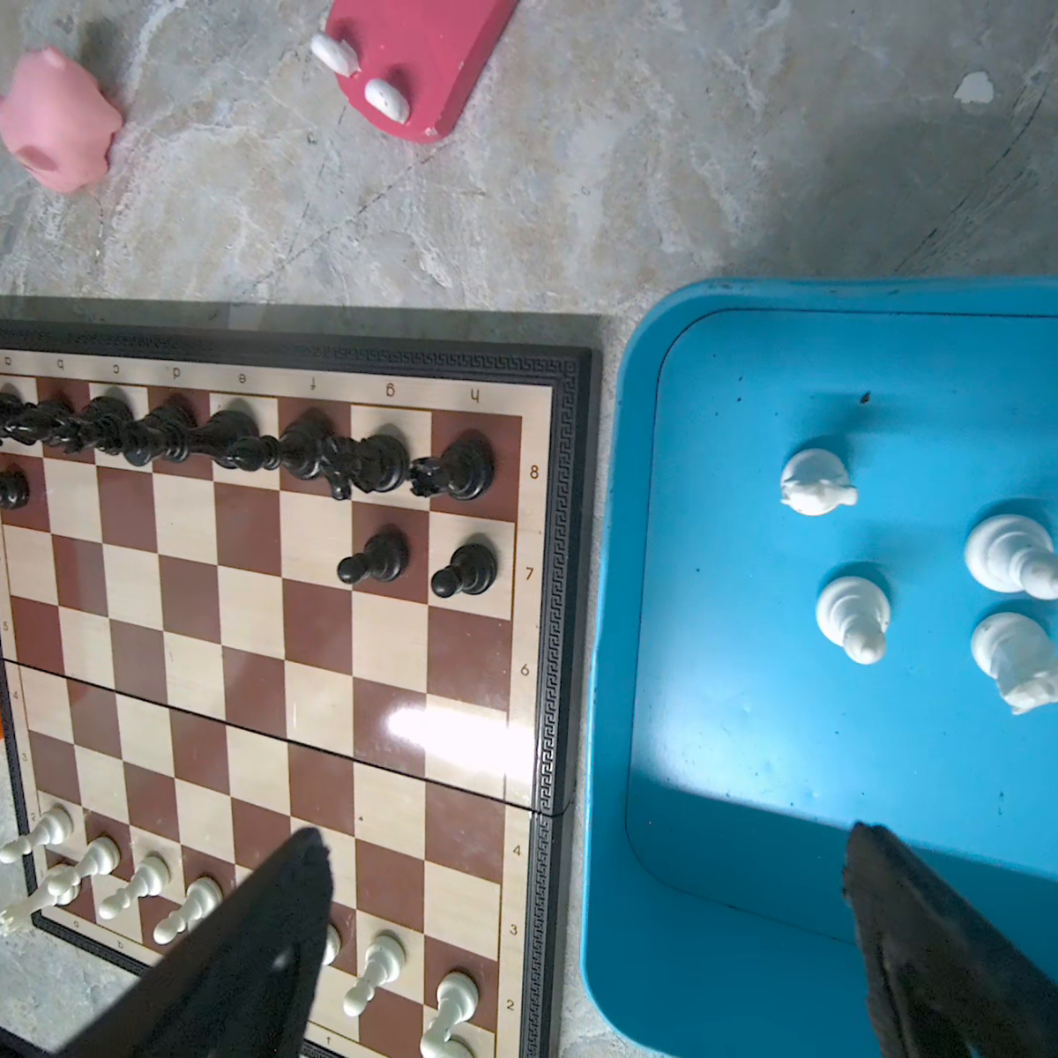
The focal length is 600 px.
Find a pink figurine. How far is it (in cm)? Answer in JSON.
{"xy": [59, 122], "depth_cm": 21.3}
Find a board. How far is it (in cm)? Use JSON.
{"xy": [235, 699], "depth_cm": 23.8}
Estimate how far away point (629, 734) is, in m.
0.199
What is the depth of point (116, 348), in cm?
22.9
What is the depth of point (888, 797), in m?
0.182
